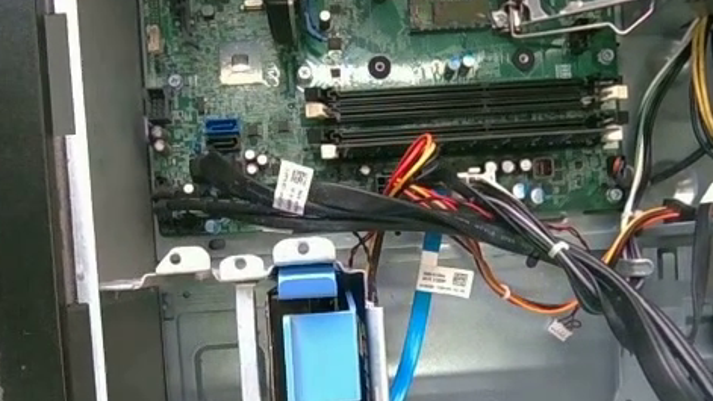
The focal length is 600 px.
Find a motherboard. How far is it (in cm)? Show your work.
Location: (320, 34)
Endpoints: (144, 59), (616, 59)
Span in the image = 616 - 144 = 472 px
True span ≈ 24.2 cm
Depth = focal length · true span / span in the image = 600 · 24.2 / 472 = 30.8 cm
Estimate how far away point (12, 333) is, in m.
0.15
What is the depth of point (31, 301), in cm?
15.2
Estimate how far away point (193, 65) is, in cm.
30.5
